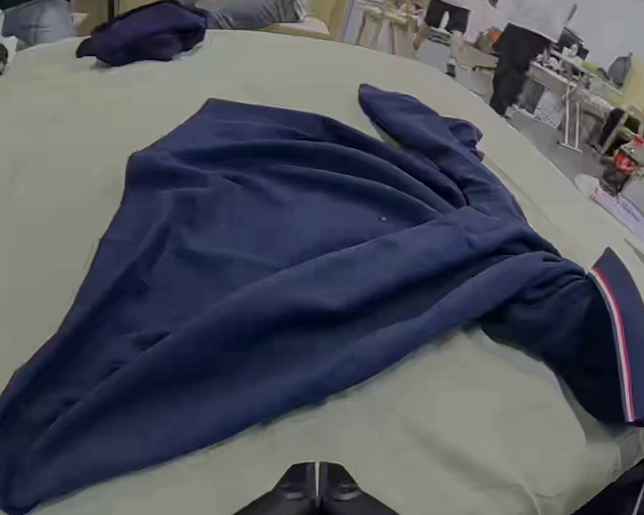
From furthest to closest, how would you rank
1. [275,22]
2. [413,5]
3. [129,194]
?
[413,5] → [275,22] → [129,194]

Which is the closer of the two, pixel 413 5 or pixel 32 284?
pixel 32 284

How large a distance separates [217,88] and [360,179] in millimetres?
326

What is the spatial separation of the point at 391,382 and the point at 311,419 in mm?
58

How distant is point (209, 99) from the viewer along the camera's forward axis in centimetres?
44.5

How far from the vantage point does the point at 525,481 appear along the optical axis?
0.580 feet

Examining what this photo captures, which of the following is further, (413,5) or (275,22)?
(413,5)

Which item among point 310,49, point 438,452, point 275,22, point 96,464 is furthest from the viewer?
point 275,22

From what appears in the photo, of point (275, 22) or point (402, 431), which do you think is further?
point (275, 22)

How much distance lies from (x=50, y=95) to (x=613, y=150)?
414.6 centimetres

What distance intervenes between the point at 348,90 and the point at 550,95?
3560 mm

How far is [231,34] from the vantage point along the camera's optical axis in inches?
34.54

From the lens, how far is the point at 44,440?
0.138 m

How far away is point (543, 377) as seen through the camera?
0.788 ft

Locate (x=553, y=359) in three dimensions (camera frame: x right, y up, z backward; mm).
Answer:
(188, -77, -246)

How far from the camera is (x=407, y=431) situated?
0.192 m

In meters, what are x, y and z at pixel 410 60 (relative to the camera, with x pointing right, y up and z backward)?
(0.279, 0.640, -1.050)

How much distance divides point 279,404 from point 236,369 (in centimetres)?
3.2

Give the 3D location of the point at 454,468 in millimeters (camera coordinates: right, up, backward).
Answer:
(80, -122, -179)

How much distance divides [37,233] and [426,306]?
31.8 centimetres

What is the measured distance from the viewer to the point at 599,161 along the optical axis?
2817 mm

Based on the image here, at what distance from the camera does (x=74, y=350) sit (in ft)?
0.584

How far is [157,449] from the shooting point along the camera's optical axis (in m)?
0.155
